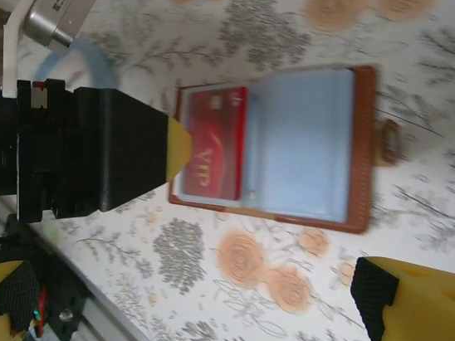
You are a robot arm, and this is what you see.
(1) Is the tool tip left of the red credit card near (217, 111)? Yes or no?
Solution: Yes.
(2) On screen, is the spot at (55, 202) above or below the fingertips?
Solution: Above.
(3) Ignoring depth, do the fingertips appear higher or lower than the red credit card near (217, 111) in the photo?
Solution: Lower.
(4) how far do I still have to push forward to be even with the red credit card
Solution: About 17.4 cm.
